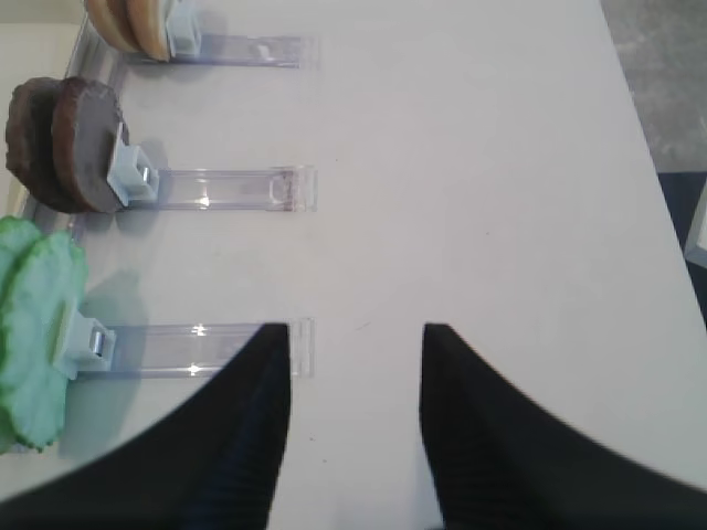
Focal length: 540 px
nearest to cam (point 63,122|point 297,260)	Point 63,122.
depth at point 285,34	493 millimeters.
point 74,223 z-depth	398 millimeters.
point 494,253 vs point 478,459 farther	Point 494,253.
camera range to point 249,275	385 millimeters.
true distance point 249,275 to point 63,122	149 millimeters.
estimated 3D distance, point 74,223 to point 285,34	245 millimeters.
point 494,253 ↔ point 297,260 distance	144 millimeters.
